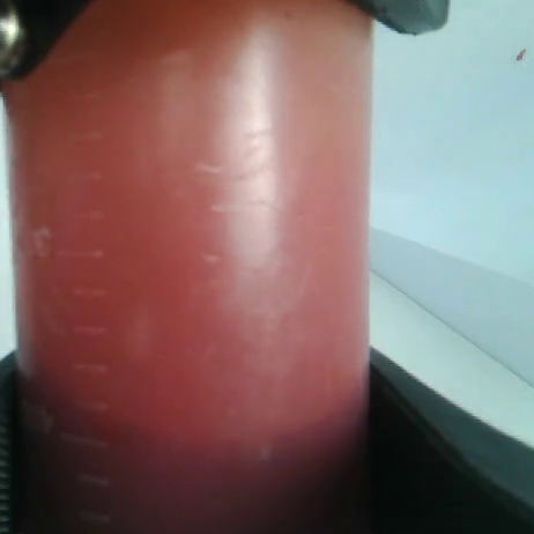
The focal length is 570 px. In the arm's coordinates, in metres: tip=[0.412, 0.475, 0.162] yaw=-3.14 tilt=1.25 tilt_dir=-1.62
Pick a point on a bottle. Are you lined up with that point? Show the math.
Bottle: pixel (185, 288)
Going straight down, the gripper lands at: (191, 414)
Offset right in the image ~ -0.009 m
Offset up in the image ~ -0.014 m (measured in the arm's xy plane; from this camera angle, the point appears above the landing spot)
Image right, in the arm's axes = (cos(yaw), sin(yaw)) = (cos(-3.14), sin(-3.14)) = (-1.000, -0.002)
Image up, in the arm's axes = (-sin(yaw), cos(yaw)) = (0.002, -1.000)
Move = offset right * image right + offset up * image up = -0.009 * (-1.000, -0.002) + (-0.014) * (0.002, -1.000) = (0.009, 0.014) m
Goal = tip + move = (0.412, 0.475) + (0.009, 0.014) = (0.421, 0.489) m
Distance to move = sqrt(0.009**2 + 0.014**2) = 0.017 m
Lined up (within 0.02 m)? 0.017 < 0.02, so yes
